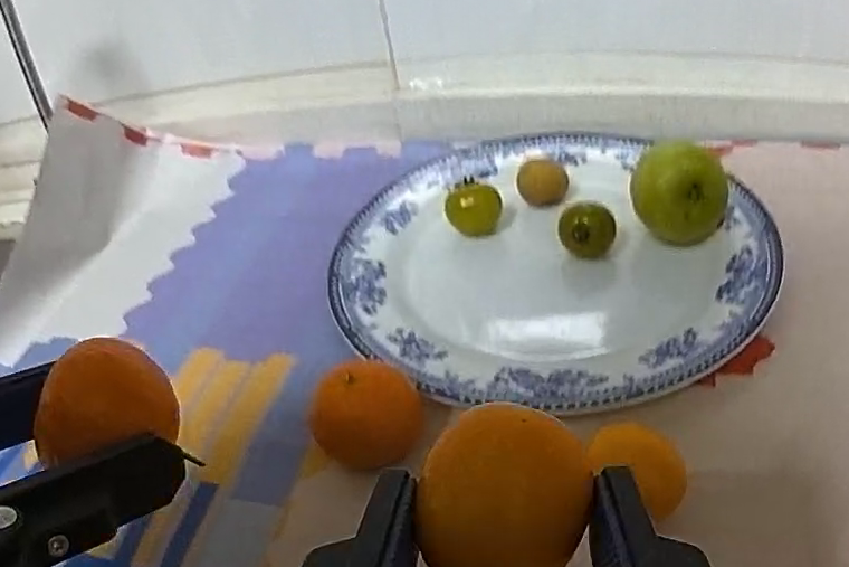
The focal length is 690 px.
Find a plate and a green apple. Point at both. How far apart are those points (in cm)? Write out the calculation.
Plate: at (503, 315), depth ≈ 30.7 cm
Green apple: at (676, 185), depth ≈ 31.3 cm
Gap in the image plane ≈ 10.1 cm
Depth gap = 31.3 − 30.7 = 0.6 cm
Straight-line distance = √(gap in the image plane² + depth gap²) = √(10.1² + 0.6²) = 10.1 cm
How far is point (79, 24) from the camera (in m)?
0.426
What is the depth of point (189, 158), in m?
0.450
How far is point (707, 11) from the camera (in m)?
0.365
